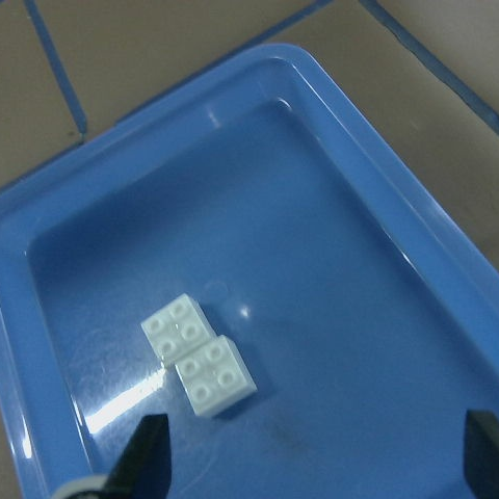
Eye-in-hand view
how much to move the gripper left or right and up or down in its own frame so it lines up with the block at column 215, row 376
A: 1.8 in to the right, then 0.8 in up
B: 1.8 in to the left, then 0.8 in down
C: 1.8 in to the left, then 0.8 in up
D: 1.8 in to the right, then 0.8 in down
B
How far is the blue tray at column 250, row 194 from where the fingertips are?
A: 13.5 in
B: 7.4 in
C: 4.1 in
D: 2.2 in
B
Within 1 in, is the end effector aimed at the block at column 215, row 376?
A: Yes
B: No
B
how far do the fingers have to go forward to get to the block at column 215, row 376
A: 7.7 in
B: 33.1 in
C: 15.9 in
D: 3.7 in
D
